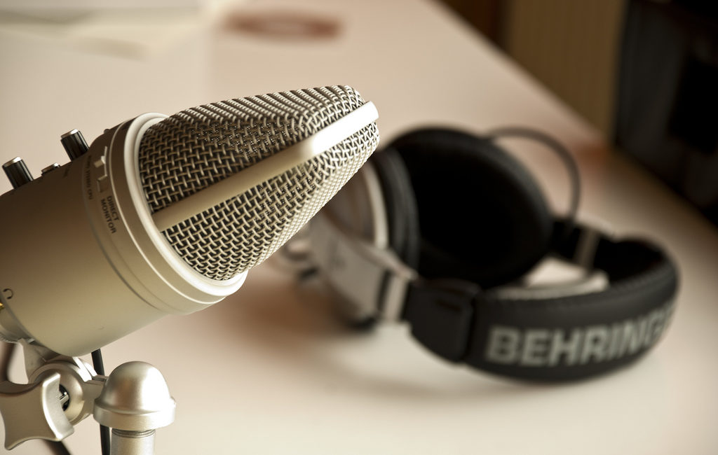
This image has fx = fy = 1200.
Determine the physical width of the microphone mesh grille at column 235, row 150.
[A] 11 millimetres
[B] 52 millimetres
[C] 24 millimetres
B
How far away does the microphone mesh grille at column 235, row 150 sit from the point where this was shot?
[A] 396 millimetres
[B] 697 millimetres
[C] 225 millimetres
A
Kindly provide the distance between the microphone mesh grille at column 235, row 150 and the headphone band strap at column 551, row 320.
[A] 196 millimetres
[B] 377 millimetres
A
